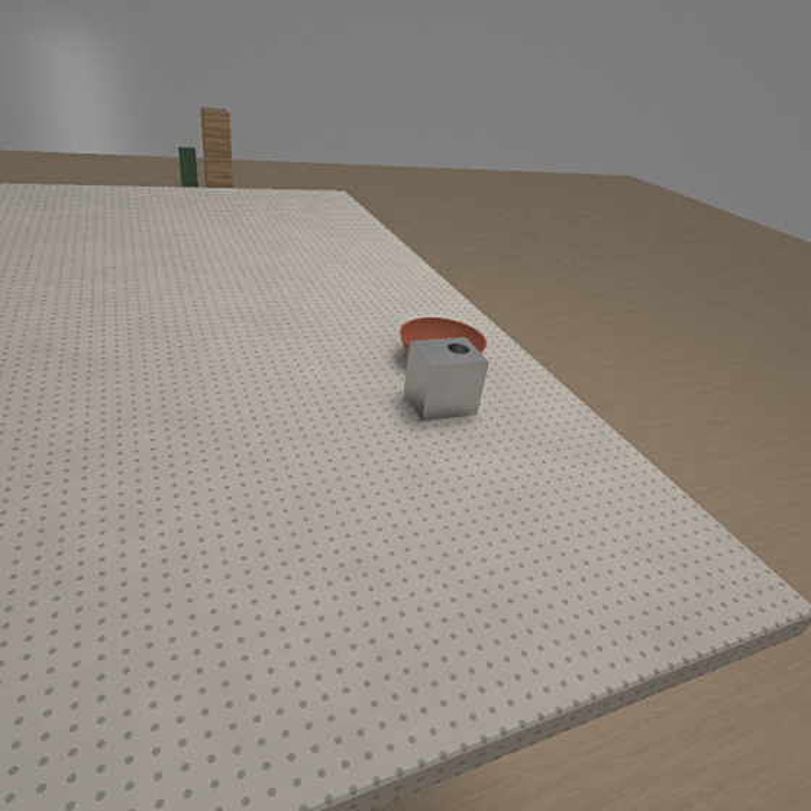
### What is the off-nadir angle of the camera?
57°

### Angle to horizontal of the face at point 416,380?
90°

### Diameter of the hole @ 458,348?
23 millimetres

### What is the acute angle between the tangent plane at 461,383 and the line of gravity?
0°

